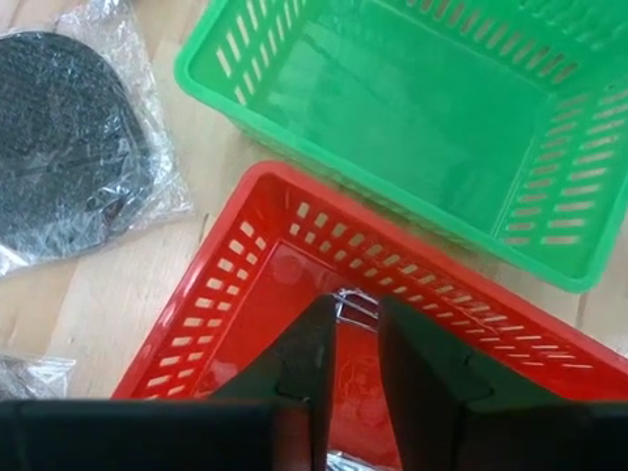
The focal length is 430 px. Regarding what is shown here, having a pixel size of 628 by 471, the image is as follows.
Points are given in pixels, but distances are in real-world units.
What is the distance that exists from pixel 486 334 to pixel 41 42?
8.57 inches

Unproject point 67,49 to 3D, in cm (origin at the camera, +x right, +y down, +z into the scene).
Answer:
(-10.4, -7.8, 17.9)

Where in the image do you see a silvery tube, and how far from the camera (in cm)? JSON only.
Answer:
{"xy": [355, 306], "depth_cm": 18.1}

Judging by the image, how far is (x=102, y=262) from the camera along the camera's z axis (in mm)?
177

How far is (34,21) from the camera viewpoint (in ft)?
0.618

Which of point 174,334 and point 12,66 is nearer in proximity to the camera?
point 174,334

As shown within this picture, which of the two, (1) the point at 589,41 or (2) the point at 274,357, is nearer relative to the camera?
(2) the point at 274,357

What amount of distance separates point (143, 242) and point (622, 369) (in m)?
0.181

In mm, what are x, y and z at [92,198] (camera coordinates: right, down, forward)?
(-89, -15, 172)

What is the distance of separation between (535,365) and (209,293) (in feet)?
0.423

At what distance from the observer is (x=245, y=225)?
0.460 ft

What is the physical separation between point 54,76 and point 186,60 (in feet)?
0.270

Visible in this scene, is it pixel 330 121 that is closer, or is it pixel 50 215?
pixel 50 215

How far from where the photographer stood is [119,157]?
176 millimetres

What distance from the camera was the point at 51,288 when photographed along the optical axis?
0.174 metres

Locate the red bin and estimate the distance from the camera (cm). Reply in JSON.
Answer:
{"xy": [255, 268], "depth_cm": 17.7}

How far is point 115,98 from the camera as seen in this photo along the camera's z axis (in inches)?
7.08

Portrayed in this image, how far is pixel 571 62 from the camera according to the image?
182 millimetres

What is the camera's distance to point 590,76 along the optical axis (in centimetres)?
18.1
